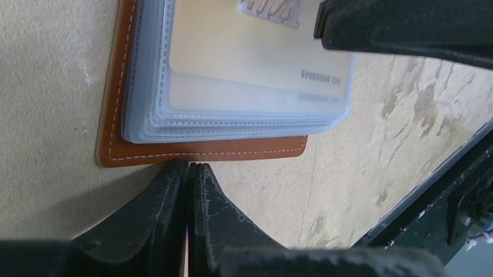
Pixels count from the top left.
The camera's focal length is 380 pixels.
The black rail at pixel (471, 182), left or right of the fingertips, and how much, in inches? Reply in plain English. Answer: To be in line with the black rail at pixel (471, 182), the fingertips should slide 10.2 inches to the right.
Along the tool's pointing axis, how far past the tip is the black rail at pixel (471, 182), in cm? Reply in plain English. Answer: Along where the gripper points, the separation between its tips and the black rail at pixel (471, 182) is 10.2 centimetres.
